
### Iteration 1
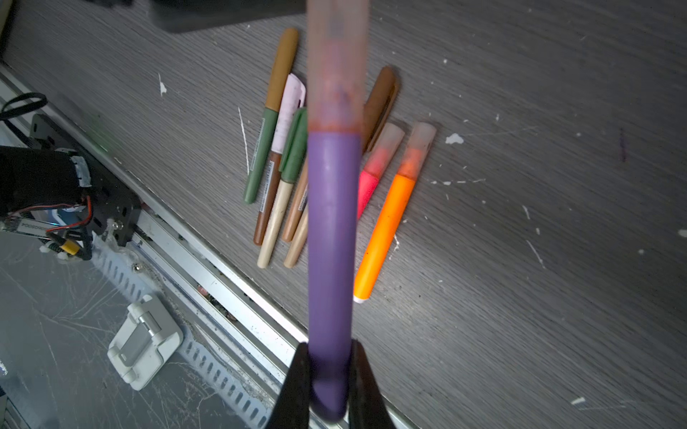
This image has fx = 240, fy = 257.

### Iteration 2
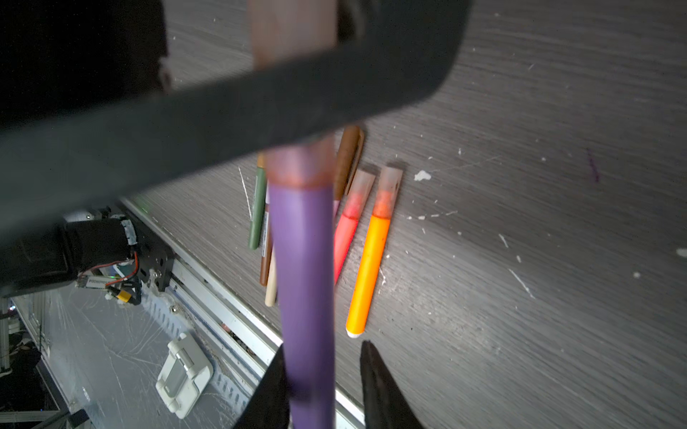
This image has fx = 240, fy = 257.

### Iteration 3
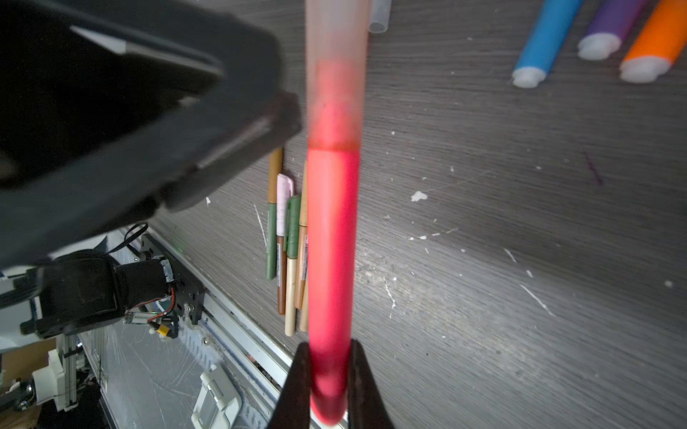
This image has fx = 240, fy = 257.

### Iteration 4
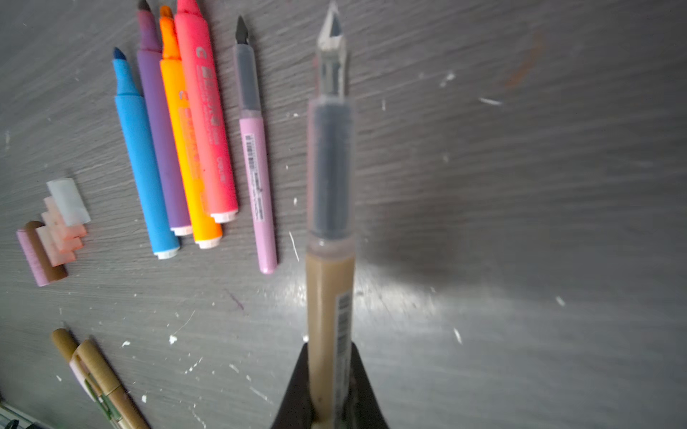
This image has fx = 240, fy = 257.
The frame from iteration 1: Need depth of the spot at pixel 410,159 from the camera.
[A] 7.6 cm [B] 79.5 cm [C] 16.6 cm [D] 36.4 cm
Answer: C
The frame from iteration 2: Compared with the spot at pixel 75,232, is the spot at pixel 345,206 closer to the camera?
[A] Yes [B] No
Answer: A
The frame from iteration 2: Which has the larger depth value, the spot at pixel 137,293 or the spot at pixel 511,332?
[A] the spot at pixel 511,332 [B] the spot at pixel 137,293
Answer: B
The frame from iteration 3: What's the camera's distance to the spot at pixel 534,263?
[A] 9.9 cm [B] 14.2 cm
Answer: B
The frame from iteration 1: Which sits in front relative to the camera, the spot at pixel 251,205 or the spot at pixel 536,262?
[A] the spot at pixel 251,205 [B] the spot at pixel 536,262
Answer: B
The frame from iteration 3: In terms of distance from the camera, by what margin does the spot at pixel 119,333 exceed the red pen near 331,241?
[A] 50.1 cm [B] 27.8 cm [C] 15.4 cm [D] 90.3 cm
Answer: A
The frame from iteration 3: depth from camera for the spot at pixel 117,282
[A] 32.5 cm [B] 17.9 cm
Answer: A
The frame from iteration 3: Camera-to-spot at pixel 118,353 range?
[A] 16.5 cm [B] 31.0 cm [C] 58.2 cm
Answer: C
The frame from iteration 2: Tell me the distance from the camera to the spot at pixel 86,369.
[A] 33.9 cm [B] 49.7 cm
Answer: B
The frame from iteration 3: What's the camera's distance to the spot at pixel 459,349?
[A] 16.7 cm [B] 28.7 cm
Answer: A
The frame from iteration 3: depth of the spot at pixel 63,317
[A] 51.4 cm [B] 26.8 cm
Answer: B
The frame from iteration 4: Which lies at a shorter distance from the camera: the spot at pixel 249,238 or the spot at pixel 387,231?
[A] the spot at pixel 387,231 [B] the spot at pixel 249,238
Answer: A
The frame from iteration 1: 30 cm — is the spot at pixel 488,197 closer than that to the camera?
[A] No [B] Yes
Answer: B
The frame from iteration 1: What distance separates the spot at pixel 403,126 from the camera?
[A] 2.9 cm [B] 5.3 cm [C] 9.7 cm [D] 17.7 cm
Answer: D
